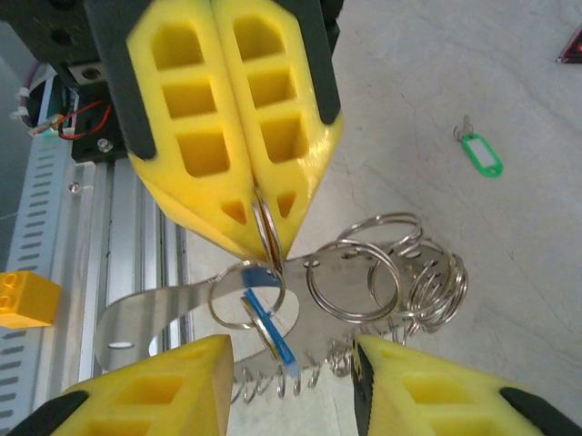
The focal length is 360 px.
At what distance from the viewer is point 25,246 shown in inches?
12.20

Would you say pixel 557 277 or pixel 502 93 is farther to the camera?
pixel 502 93

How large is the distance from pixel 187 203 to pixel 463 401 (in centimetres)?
6.7

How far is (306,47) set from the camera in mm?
84

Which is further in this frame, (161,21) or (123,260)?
(123,260)

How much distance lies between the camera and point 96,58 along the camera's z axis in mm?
114

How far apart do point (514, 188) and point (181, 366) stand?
324 millimetres

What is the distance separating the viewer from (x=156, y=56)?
0.078 m

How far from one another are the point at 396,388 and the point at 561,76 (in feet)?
1.424

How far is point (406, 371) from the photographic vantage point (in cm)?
7.0

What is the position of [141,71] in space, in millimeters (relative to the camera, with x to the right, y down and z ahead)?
(-31, -32, 76)

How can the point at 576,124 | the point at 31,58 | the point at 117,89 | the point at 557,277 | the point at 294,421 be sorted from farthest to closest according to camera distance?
the point at 31,58 → the point at 576,124 → the point at 557,277 → the point at 294,421 → the point at 117,89

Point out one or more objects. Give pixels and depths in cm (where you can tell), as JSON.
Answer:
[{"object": "table", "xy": [436, 54], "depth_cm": 39.0}, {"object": "blue key", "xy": [271, 331]}, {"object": "green key", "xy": [482, 156], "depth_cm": 32.1}, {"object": "keyring", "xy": [393, 272]}]

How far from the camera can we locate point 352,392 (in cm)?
24.1

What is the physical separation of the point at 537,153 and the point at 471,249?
4.84 inches

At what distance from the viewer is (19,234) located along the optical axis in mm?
315

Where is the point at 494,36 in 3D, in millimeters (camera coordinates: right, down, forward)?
(233, -205, 397)

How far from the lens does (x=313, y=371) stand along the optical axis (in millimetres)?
249
